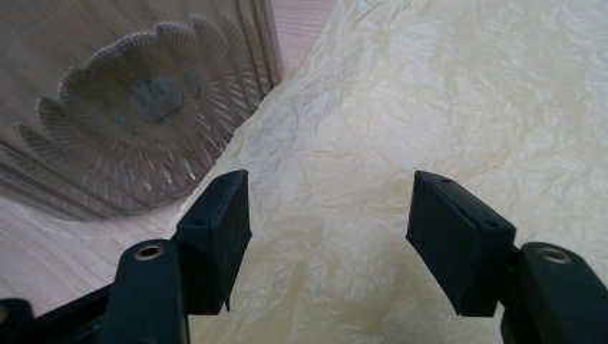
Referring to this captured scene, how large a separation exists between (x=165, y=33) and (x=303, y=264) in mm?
100

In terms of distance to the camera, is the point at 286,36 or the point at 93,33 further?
the point at 286,36

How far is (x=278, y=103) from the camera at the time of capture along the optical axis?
0.490ft

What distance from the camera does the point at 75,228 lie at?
160 millimetres

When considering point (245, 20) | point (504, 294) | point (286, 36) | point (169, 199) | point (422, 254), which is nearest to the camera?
point (504, 294)

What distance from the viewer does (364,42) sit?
162mm

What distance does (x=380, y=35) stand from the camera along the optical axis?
0.535ft

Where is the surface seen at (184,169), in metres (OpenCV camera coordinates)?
(-0.059, -0.002, 0.155)

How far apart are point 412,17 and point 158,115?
13.8 cm

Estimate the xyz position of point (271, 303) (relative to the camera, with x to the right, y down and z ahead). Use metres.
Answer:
(-0.011, 0.048, 0.114)

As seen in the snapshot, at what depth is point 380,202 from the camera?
132 mm

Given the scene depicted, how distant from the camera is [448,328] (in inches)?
4.24

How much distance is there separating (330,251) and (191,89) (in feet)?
0.30

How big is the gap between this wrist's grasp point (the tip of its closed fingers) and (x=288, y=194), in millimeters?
27

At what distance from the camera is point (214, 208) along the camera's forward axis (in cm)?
7.6

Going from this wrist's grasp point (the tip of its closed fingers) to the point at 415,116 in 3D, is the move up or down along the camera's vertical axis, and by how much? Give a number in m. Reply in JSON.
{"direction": "up", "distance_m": 0.035}

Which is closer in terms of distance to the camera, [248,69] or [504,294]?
[504,294]

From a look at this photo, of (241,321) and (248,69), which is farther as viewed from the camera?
(248,69)

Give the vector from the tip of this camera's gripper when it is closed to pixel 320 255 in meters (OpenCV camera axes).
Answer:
(-0.002, 0.024, 0.010)

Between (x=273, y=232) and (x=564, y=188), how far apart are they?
0.12 metres

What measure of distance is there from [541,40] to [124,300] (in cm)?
21.3

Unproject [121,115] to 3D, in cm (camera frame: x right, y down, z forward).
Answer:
(-7.1, -2.3, 12.1)

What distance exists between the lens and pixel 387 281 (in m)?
0.12

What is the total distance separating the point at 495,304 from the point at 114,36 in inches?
5.29

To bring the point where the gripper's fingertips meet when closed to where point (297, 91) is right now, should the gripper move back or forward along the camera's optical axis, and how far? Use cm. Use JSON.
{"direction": "forward", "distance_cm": 4.1}

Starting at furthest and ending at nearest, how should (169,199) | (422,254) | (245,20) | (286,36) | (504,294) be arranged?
(286,36), (169,199), (245,20), (422,254), (504,294)

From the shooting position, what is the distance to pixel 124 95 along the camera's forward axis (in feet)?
0.38
